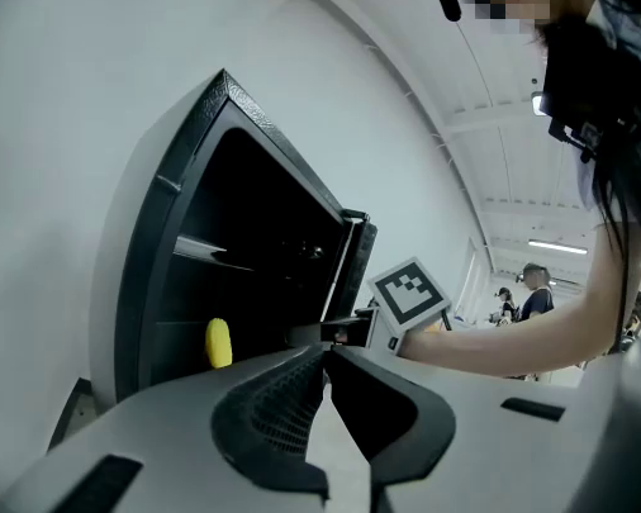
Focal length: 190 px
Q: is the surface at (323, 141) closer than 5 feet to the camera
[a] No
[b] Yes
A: b
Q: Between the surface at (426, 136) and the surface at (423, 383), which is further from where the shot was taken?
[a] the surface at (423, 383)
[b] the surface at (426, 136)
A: b
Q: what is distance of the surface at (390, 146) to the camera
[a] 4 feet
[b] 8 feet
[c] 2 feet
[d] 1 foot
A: a
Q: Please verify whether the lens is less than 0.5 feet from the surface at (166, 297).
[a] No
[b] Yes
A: a
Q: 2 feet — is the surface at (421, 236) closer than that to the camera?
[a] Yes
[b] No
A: b
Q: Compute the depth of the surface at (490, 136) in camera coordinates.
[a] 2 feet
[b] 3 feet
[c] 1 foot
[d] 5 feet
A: d
